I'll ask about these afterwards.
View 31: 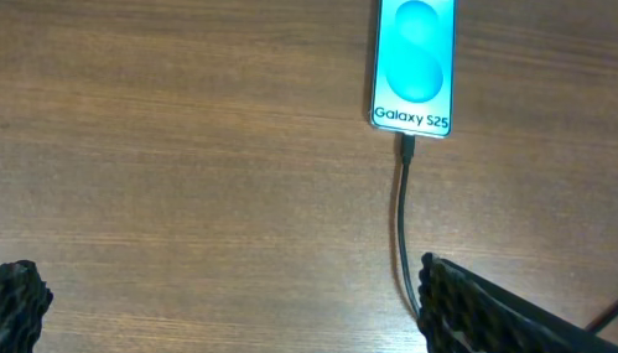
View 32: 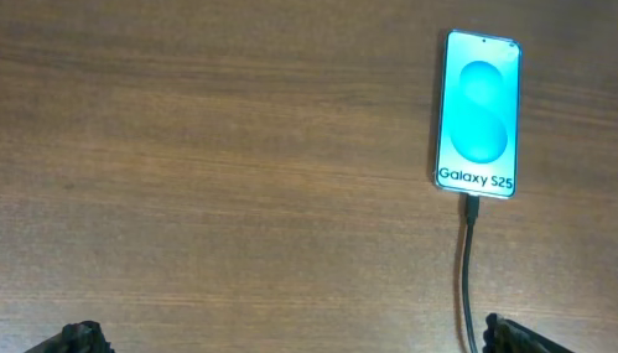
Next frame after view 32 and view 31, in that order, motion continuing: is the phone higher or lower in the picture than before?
higher
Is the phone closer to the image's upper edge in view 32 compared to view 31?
no
